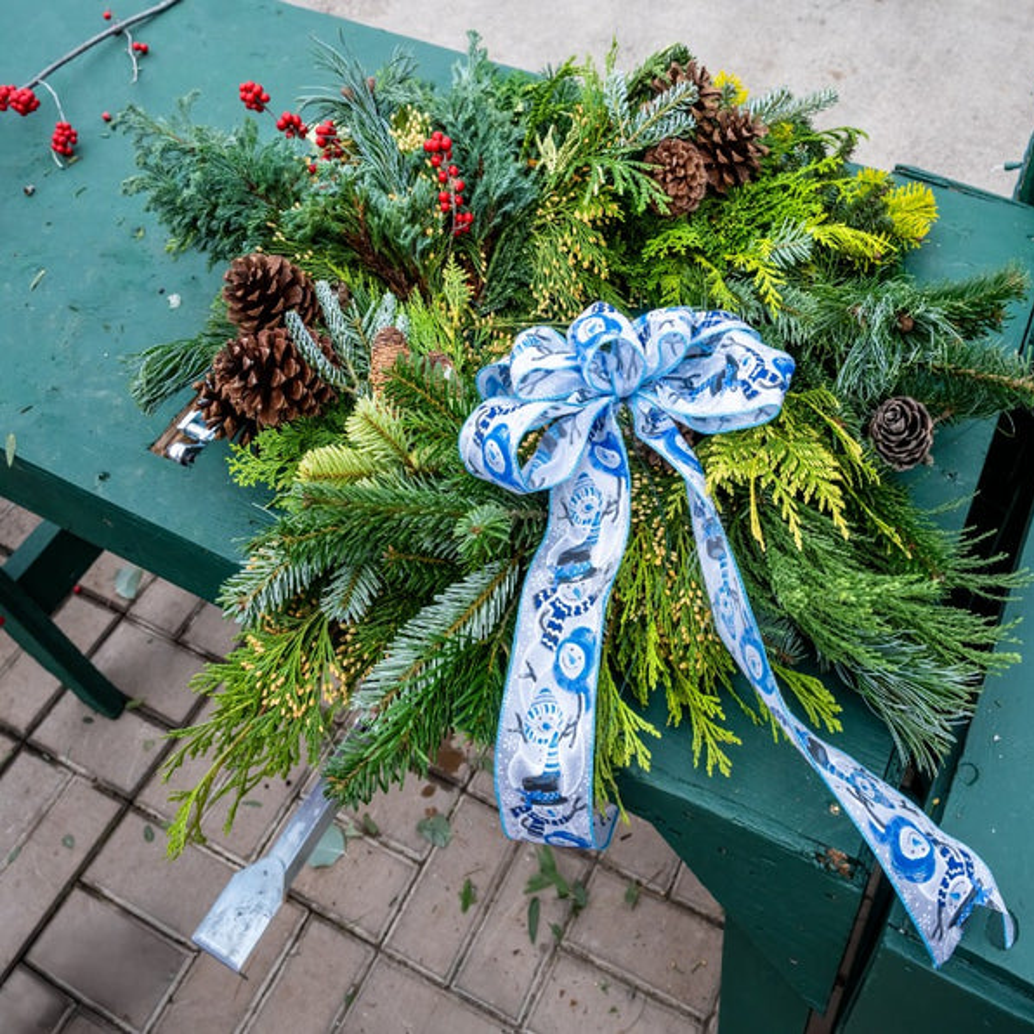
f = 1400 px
the pine branch located at <1017, 389> depth estimate: 35.5 inches
range to the ribbon tail located at <856, 790>: 33.7 inches
camera-to-spot at pixel <118, 495> distance: 40.1 inches
depth at the large pine cone located at <262, 384>: 36.3 inches
the blue and white ribbon bow distance from lens: 34.7 inches
camera depth of the spot at pixel <582, 686>: 34.2 inches
